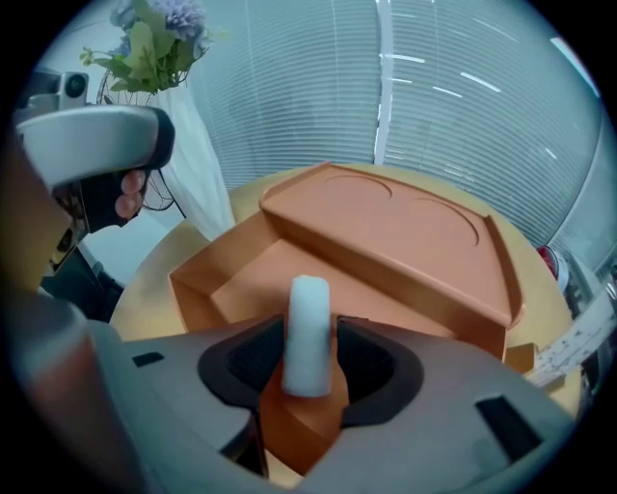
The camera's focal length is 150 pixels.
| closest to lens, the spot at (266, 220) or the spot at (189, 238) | The spot at (266, 220). |
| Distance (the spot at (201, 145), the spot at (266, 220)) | 12 cm. |
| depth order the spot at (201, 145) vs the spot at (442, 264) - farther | The spot at (201, 145). |
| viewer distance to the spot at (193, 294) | 12 cm. |
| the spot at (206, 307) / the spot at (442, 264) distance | 20 cm. |
